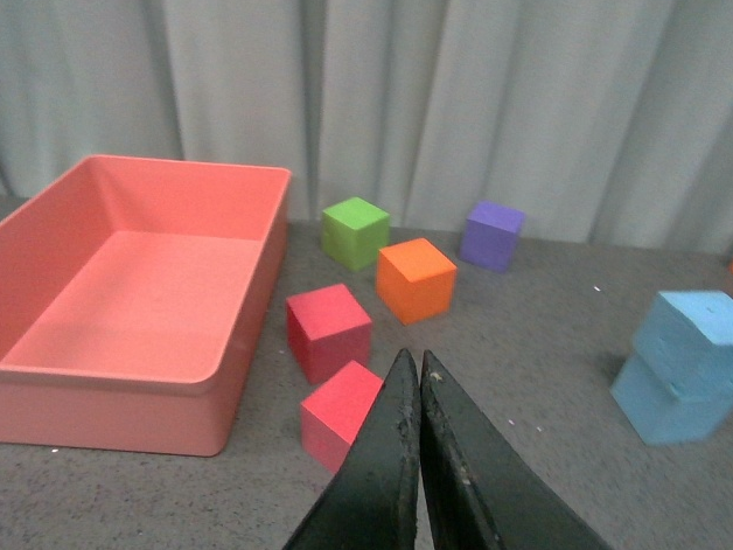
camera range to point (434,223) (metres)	0.660
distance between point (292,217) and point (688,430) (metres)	0.516
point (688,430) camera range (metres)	0.390
